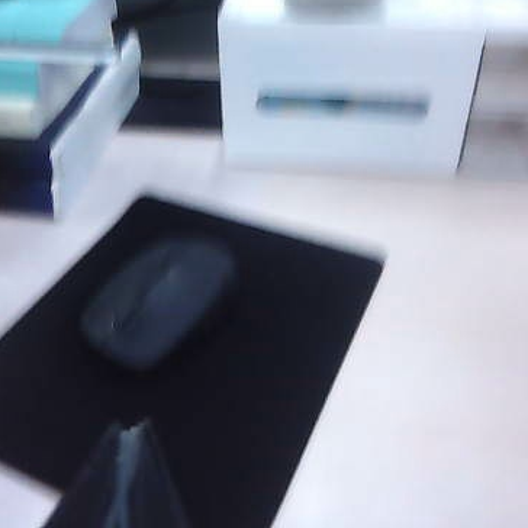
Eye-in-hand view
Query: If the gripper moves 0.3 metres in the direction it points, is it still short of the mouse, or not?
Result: No.
